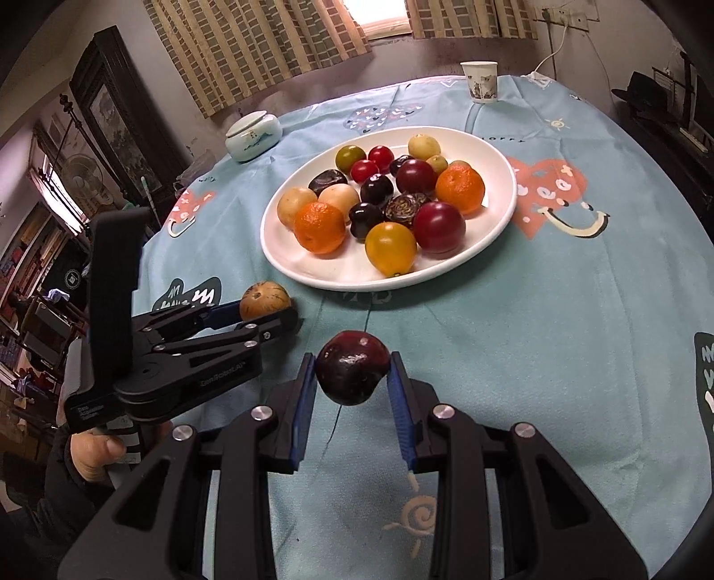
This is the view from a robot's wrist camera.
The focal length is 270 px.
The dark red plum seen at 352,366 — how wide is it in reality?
Maybe 1 inch.
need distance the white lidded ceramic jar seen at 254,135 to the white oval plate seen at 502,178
My estimate is 20 inches.
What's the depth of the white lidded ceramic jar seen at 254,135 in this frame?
The depth is 19 inches.
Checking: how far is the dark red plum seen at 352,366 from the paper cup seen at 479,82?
Best guess: 21 inches.
